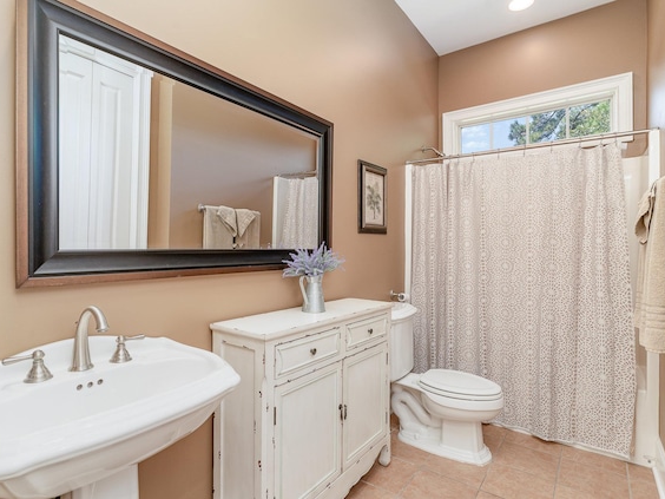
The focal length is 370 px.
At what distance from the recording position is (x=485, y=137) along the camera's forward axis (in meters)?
3.45

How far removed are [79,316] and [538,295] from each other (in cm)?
253

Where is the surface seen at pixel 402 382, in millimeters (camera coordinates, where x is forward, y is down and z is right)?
(2408, 858, 449)

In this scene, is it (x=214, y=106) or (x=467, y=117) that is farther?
(x=467, y=117)

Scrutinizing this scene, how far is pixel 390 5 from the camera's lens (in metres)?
2.78

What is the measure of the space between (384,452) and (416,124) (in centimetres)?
250

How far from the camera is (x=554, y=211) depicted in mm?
2442

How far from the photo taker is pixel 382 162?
271cm

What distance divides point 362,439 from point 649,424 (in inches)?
67.0

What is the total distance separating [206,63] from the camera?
57.3 inches

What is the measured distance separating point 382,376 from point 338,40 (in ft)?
6.44

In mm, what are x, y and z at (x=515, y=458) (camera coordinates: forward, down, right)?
(2222, 1225, 1073)

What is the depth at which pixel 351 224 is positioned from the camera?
238cm

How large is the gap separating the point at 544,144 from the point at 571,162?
0.23 meters

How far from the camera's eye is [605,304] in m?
2.27

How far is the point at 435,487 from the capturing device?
75.8 inches

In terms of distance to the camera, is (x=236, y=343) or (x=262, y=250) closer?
(x=236, y=343)

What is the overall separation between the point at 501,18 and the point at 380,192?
5.98 feet

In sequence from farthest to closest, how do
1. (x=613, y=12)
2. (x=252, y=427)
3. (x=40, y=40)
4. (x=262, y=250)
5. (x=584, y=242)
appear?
(x=613, y=12), (x=584, y=242), (x=262, y=250), (x=252, y=427), (x=40, y=40)

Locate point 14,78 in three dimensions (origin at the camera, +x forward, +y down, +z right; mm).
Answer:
(962, -460, -856)

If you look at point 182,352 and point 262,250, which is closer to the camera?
point 182,352

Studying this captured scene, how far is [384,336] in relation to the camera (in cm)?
204

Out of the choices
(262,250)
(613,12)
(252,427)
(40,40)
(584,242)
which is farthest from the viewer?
(613,12)
